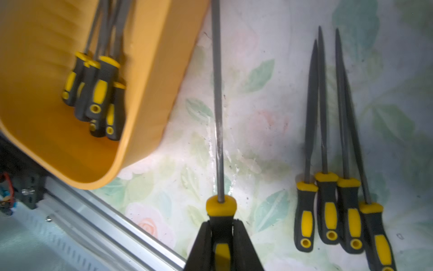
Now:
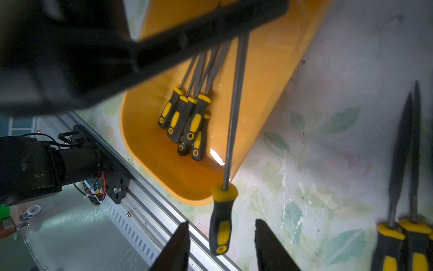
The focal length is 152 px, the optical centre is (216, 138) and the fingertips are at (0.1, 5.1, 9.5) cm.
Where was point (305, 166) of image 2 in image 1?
[229, 131]
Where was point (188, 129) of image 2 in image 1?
[90, 100]
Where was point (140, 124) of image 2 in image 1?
[29, 100]
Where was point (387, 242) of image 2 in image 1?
[304, 197]
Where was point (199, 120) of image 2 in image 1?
[105, 89]
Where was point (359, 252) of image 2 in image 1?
[284, 212]
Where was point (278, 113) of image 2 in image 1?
[197, 75]
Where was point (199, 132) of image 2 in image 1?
[110, 105]
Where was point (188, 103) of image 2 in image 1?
[90, 69]
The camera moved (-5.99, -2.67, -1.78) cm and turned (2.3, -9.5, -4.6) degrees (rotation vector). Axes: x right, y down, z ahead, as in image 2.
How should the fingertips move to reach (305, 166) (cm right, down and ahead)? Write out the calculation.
In image 1: (229, 131)
Lens distortion: small
Corrected for the turn = (229, 131) rotated by (-2.3, 9.5, 4.6) degrees = (255, 139)
Shift in x = 255 − 305 = -50 px
Pixels from centre = 255 − 216 = 39 px
Depth = (focal length × move right − pixels from centre × move ahead) ÷ shift = (152 × (-5.99) − 39 × (-1.78)) ÷ (-50) = (-910.48 − (-69.42)) ÷ (-50) = -841.06 ÷ (-50) = 16.8 cm
Right of the camera ≈ 9.8 cm
Down from the camera ≈ 2.8 cm
Offset = (right, down, depth) − fingertips = (9.8, 2.8, 16.8) − (0.1, 5.1, 9.5) = (9.7, -2.3, 7.3) cm
Between the fingers? no
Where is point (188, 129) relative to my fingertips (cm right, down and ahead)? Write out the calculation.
In image 1: (90, 100)
Lens distortion: small
Corrected for the turn = (90, 100) rotated by (-2.3, 9.5, 4.6) degrees = (131, 102)
Shift in x = 131 − 188 = -57 px
Pixels from centre = 131 − 216 = -85 px
Depth = (focal length × move right − pixels from centre × move ahead) ÷ shift = (152 × (-5.99) − (-85) × (-1.78)) ÷ (-57) = (-910.48 − 151.3) ÷ (-57) = -1061.78 ÷ (-57) = 18.6 cm
Right of the camera = (x − centre x) × depth ÷ focal length = (188 − 216) × 18.6 ÷ 152 = -3.4 cm
Down from the camera = (y − centre y) × depth ÷ focal length = (129 − 138) × 18.6 ÷ 152 = -1.1 cm
Offset = (right, down, depth) − fingertips = (-3.4, -1.1, 18.6) − (0.1, 5.1, 9.5) = (-3.5, -6.2, 9.1) cm
Between the fingers? no
